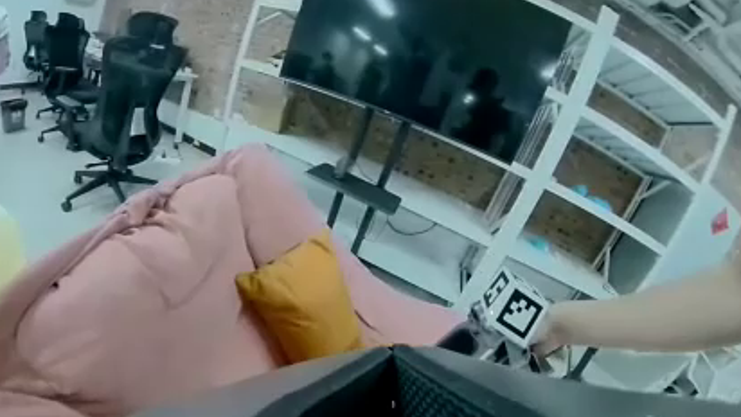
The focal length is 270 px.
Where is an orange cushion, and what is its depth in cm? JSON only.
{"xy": [299, 297], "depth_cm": 40.5}
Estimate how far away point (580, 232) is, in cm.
191.9
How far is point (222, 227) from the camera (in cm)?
33.7
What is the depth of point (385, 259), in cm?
171.5
